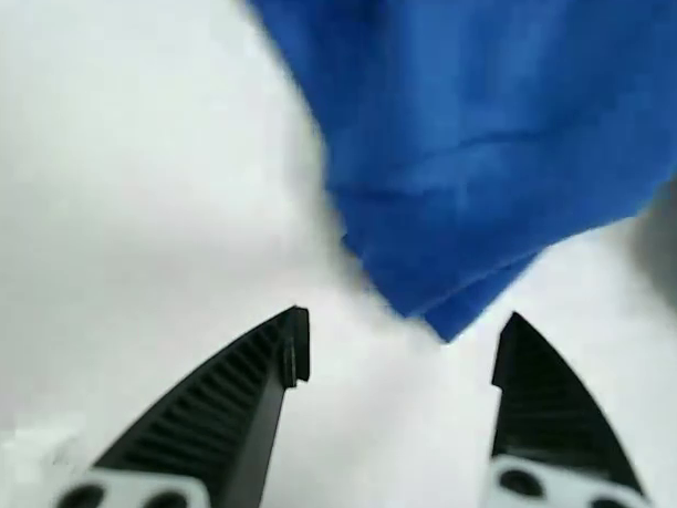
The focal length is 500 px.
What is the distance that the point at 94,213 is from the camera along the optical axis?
0.183m

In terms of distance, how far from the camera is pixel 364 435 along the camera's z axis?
0.213m

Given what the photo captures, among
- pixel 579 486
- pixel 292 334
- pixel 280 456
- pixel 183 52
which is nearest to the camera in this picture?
pixel 579 486

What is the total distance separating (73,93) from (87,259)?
60 mm

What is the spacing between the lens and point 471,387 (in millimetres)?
201

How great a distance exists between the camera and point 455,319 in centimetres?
18.8

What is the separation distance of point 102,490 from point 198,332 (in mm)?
127

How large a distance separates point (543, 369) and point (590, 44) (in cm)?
10.9

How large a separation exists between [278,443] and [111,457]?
14.5 centimetres

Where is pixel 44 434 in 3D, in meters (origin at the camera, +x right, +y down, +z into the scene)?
(-0.130, 0.080, 0.221)

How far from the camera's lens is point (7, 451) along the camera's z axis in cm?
22.6

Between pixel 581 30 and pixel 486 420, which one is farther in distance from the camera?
pixel 486 420

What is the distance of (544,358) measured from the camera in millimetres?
107

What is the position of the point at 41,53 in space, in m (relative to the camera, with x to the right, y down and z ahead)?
(-0.098, -0.066, 0.164)

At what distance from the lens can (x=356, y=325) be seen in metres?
0.194

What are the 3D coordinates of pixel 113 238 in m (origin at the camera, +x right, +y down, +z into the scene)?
(-0.084, -0.006, 0.186)

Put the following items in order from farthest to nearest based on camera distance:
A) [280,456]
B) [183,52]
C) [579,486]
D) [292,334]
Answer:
1. [280,456]
2. [183,52]
3. [292,334]
4. [579,486]

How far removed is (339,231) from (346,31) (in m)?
0.066

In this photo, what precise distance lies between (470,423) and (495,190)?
102 mm

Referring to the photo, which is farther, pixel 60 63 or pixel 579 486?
pixel 60 63

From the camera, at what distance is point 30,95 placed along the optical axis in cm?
16.9

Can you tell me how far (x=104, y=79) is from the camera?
0.544 feet
